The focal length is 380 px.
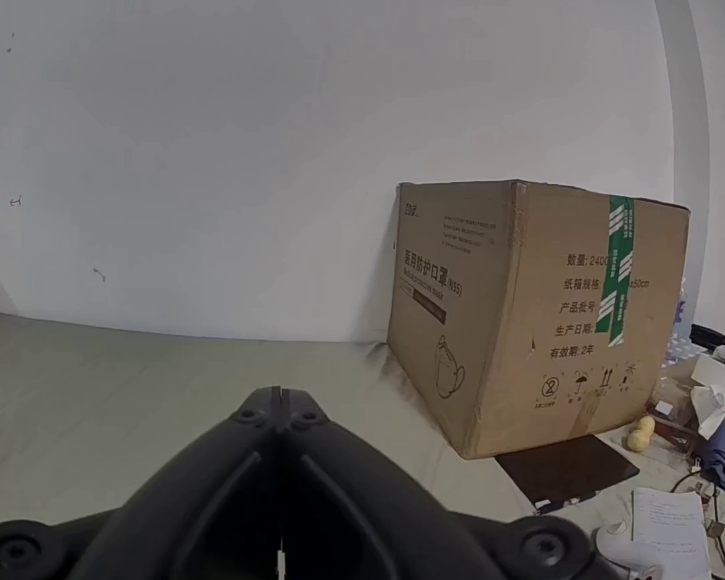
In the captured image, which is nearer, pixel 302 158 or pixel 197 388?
pixel 197 388

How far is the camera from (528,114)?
46.44 inches

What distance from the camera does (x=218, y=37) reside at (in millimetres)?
902

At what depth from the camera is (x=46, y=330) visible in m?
0.89

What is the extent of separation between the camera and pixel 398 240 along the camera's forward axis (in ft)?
3.87

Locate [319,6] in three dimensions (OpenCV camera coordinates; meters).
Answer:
(-0.092, -0.857, 0.945)

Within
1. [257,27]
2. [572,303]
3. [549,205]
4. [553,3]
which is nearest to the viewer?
[549,205]

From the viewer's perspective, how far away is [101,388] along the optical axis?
0.69 meters

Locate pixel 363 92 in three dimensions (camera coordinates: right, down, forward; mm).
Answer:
(21, -585, 1046)

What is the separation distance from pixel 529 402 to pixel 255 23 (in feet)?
3.93

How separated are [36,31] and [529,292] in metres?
1.57

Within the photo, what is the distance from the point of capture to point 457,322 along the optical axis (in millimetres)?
765

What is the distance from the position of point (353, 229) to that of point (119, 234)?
0.72 metres

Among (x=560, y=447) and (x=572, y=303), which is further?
(x=560, y=447)

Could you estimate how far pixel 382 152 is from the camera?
110.7 cm

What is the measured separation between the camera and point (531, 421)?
68.3 centimetres

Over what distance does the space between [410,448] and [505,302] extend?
320 millimetres

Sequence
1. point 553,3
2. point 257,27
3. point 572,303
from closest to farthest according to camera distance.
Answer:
point 572,303 < point 257,27 < point 553,3

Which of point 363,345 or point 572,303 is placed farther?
point 363,345

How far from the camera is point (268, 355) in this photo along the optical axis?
1.02m

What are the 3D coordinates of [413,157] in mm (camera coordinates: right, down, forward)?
(168, -399, 1132)

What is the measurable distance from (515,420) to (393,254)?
2.167 ft

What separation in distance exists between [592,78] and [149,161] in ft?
5.38
